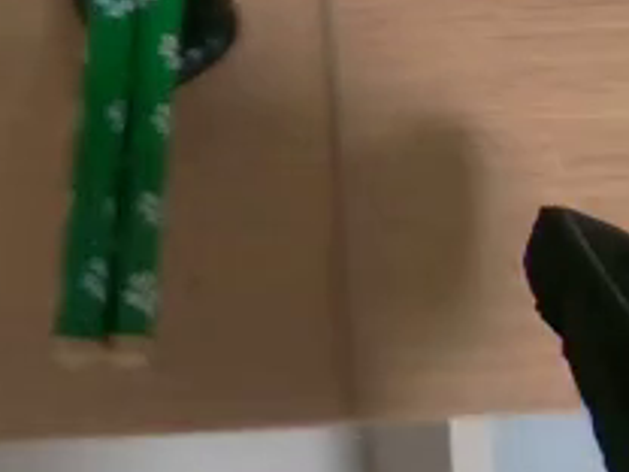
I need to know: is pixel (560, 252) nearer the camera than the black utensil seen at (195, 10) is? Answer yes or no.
yes
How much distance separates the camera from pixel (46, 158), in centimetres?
approx. 15.7 centimetres
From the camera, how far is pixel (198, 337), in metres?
approx. 0.158 metres
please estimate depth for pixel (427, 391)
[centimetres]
approx. 16.6 centimetres
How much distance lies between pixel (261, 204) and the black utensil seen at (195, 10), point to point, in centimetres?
approx. 3.3 centimetres
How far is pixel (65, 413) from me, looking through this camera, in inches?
approx. 6.0 inches
